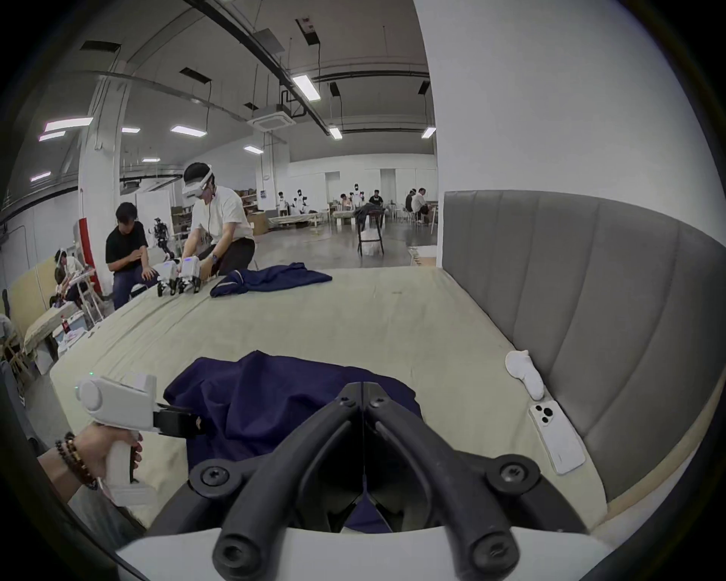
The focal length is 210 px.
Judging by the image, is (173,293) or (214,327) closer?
(214,327)

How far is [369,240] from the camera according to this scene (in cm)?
308.5

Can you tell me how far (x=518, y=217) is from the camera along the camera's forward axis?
0.41m

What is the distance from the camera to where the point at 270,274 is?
907 mm

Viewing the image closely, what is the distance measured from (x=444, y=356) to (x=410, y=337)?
4.28 inches

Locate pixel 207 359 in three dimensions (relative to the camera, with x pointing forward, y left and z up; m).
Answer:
(0.411, 0.371, -0.163)

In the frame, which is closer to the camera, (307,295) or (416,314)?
(416,314)

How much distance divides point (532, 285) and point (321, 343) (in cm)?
52.3

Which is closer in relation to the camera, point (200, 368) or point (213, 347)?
point (200, 368)

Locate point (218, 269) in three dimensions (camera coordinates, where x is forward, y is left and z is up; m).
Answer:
(1.232, 0.967, 0.145)

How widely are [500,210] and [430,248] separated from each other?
3103mm

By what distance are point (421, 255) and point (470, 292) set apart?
2386 millimetres

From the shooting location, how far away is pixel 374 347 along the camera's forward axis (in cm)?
50.8

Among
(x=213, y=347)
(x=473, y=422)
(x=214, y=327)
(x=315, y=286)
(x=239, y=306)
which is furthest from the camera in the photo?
(x=315, y=286)

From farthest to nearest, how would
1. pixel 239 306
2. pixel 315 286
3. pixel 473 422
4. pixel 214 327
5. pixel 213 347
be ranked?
pixel 315 286, pixel 239 306, pixel 214 327, pixel 213 347, pixel 473 422

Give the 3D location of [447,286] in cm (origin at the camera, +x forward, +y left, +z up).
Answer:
(81.4, -33.7, 1.7)

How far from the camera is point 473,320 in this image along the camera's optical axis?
0.58 meters

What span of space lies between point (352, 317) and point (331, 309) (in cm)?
8.7

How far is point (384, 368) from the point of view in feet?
1.44

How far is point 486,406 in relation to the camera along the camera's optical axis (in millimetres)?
317

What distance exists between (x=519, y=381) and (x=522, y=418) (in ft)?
0.32

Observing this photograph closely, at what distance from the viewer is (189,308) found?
72.7cm

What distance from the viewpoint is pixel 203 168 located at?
960mm
